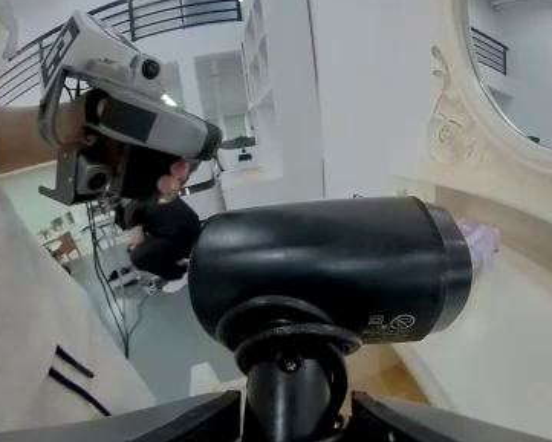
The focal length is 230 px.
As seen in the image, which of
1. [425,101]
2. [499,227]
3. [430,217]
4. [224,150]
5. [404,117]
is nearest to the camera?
[430,217]

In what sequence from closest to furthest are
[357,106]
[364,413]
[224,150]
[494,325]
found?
[364,413], [494,325], [357,106], [224,150]

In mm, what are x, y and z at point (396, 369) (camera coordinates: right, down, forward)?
(178, 208, 261)

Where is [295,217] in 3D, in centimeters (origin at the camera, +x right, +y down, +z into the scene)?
(0.9, -0.2, 10.6)

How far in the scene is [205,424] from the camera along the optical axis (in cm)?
6.2

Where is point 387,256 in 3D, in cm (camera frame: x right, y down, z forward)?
(4.7, 1.3, 9.1)

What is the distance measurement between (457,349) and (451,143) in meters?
0.530

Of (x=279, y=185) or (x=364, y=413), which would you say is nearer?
(x=364, y=413)

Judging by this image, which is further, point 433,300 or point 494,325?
point 494,325

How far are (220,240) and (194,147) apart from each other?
7.3cm

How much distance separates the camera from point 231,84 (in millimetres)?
3349

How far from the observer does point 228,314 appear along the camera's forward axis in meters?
0.093

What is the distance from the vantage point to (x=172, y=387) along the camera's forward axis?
3.001 feet

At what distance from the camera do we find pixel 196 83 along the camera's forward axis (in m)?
3.184

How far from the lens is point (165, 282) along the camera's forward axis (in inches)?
68.50

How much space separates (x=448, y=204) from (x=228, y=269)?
0.571m

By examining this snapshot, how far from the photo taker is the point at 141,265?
4.869 ft

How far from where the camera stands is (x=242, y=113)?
354.5cm

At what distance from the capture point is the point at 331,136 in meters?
1.193

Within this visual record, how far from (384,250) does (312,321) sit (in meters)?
0.044

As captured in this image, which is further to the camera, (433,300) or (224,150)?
(224,150)

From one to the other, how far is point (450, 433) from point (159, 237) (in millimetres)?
1718

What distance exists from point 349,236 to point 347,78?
3.521 feet
